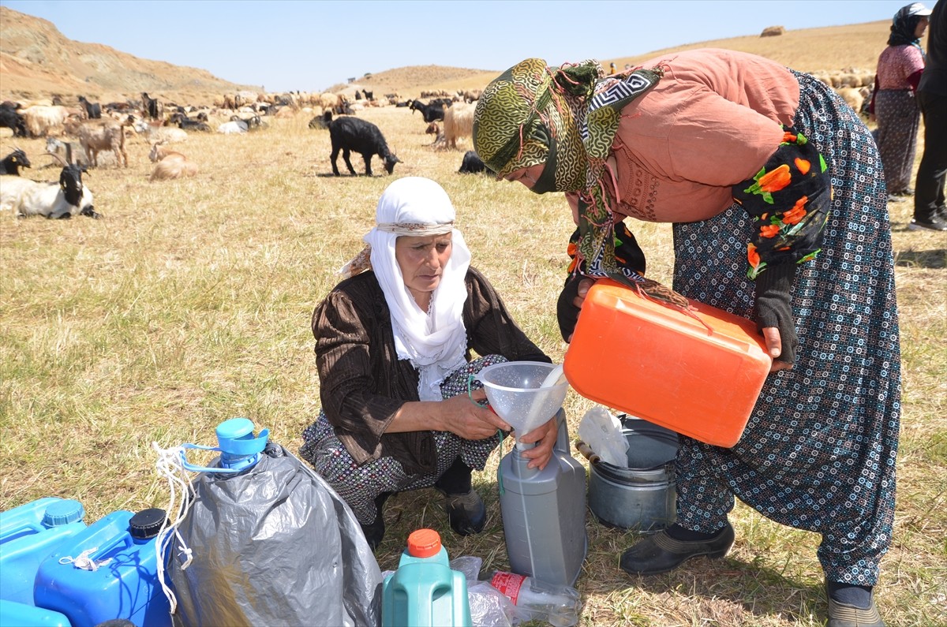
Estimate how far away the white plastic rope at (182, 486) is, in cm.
149.2
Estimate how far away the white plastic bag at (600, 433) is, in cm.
228.7
